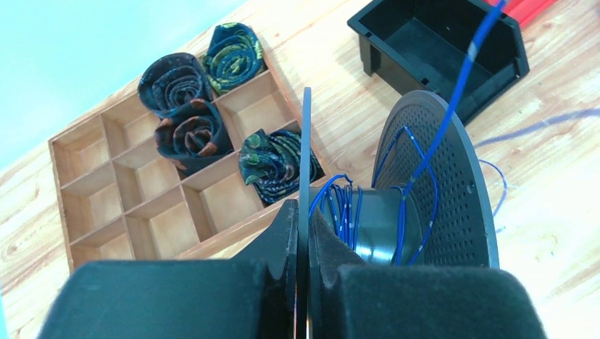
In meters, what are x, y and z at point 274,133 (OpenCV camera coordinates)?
(-0.031, -0.043, 0.381)

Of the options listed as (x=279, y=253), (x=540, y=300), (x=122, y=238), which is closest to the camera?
(x=279, y=253)

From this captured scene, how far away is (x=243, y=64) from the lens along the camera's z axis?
439 mm

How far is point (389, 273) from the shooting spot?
34 millimetres

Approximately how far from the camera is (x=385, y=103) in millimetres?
414

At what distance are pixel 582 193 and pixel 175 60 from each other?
1.692 feet

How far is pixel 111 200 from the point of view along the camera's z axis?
464mm

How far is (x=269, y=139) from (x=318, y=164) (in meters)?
0.065

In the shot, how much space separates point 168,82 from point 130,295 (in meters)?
0.474

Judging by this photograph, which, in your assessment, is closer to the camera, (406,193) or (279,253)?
(279,253)

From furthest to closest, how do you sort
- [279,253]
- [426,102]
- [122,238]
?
[122,238]
[426,102]
[279,253]

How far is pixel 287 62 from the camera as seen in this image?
471 mm

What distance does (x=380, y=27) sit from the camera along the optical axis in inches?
16.09

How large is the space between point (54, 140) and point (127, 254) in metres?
0.207

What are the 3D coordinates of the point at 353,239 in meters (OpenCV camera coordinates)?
(0.027, 0.035, 0.155)

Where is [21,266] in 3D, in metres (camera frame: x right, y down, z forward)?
(-0.416, 0.145, 0.469)

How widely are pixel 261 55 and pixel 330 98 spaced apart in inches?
4.27

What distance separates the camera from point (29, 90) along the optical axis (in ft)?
1.525

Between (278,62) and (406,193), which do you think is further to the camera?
(278,62)

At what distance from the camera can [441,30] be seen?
1.359 feet

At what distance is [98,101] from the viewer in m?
0.535

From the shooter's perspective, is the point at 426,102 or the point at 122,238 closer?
the point at 426,102

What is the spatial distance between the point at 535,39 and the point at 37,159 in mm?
772
